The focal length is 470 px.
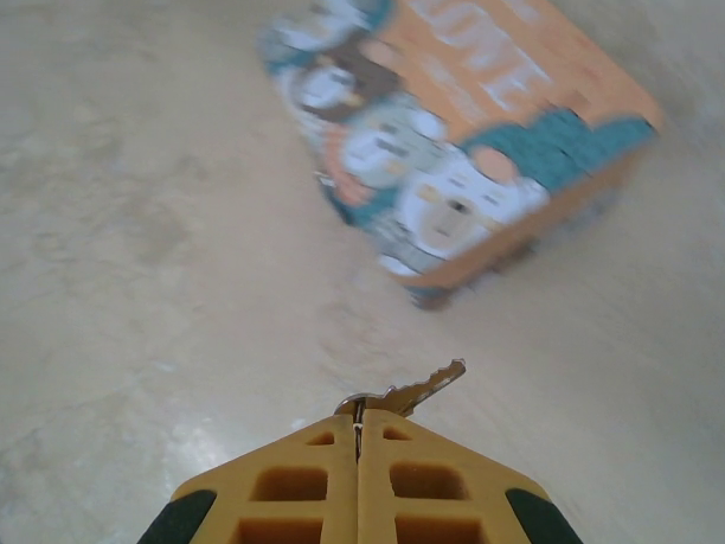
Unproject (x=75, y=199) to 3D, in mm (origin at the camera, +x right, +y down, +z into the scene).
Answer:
(-224, -56, 358)

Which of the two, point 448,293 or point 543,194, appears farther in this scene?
point 448,293

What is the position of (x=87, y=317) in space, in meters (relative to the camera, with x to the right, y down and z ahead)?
(-0.190, 0.031, 0.319)

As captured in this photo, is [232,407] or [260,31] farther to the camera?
[260,31]

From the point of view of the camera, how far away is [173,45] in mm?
386

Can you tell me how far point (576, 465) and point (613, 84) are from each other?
169 mm

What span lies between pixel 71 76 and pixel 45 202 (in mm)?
127

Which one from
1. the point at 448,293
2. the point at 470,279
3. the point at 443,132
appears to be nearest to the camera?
the point at 443,132

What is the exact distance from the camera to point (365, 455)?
74 mm

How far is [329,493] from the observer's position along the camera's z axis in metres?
0.064

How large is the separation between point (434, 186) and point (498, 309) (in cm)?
8.5

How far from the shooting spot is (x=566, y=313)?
238 mm

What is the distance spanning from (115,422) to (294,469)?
26.5cm

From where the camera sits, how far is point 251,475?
0.068 metres

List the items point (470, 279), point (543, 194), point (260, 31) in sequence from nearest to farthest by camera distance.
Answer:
point (543, 194) < point (470, 279) < point (260, 31)

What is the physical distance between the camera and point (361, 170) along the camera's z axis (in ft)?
0.693

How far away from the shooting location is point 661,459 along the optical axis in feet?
0.684

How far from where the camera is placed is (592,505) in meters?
0.210

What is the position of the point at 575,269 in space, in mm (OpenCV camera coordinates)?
(111, -1, 244)

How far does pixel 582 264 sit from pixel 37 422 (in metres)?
0.349

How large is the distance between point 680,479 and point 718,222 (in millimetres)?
125

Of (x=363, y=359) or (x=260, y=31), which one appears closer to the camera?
(x=363, y=359)

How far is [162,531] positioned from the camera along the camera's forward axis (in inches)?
2.18
